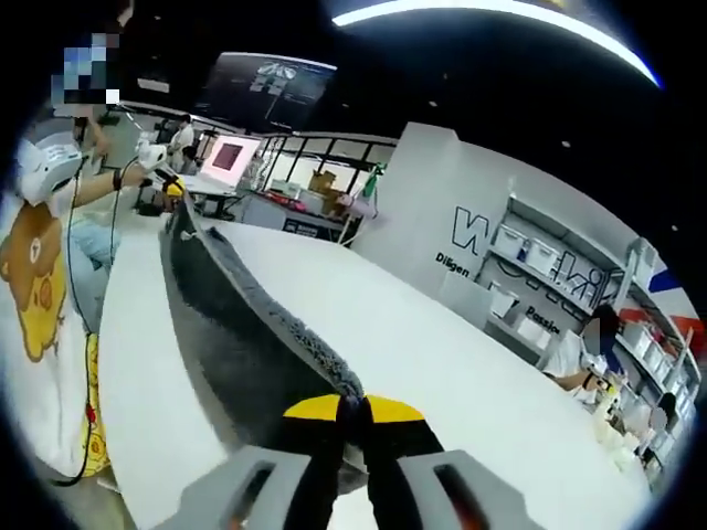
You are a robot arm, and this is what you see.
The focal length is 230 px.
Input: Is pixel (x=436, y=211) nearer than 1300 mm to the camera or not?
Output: no
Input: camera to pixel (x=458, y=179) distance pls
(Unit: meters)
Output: 2.449
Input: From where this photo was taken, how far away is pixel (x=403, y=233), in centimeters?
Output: 287.2
